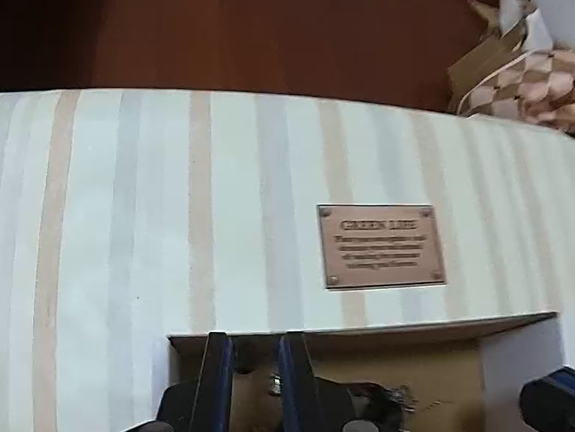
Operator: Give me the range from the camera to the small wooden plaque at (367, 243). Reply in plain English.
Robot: The camera is separated from the small wooden plaque at (367, 243) by 9.7 in.
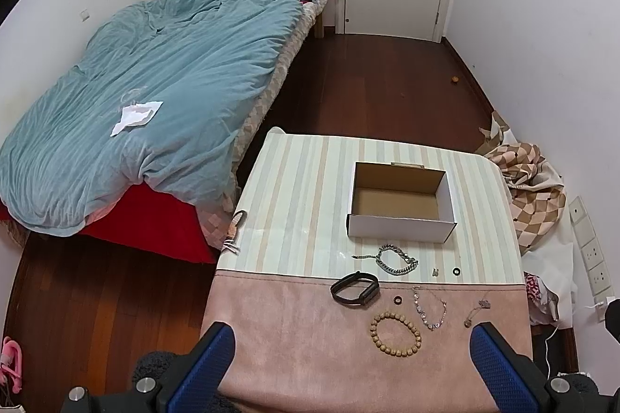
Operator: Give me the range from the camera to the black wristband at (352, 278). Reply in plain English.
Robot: The camera is separated from the black wristband at (352, 278) by 18.1 in.
